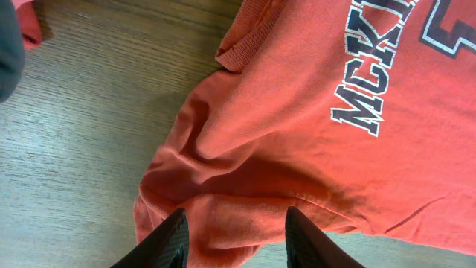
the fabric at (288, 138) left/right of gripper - Right.
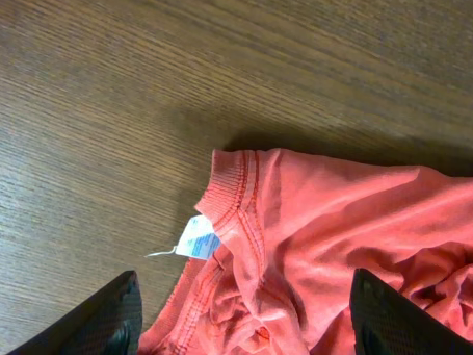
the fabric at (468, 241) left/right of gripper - Right.
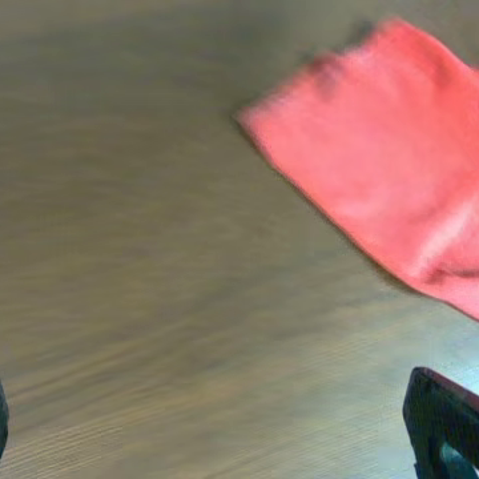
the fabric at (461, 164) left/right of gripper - Right.
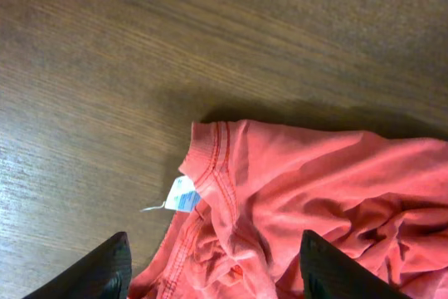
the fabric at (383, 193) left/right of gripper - Right.
